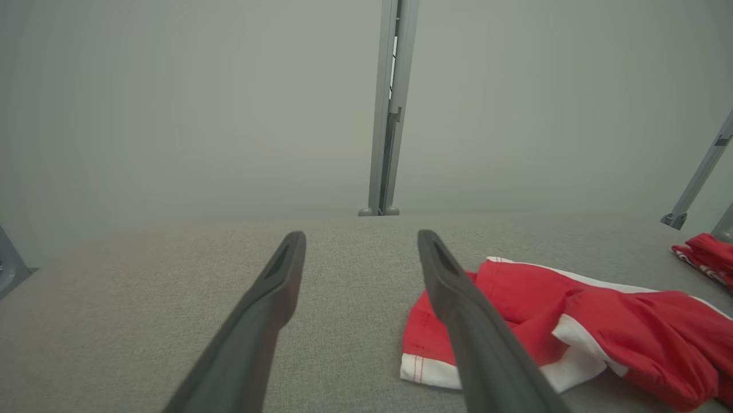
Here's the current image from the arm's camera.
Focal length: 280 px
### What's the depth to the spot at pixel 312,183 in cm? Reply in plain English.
It's about 73.0 cm away.

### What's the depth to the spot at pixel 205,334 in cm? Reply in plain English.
It's about 24.7 cm away.

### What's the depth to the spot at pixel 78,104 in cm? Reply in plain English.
It's about 56.0 cm away.

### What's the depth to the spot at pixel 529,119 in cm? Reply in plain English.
It's about 72.9 cm away.

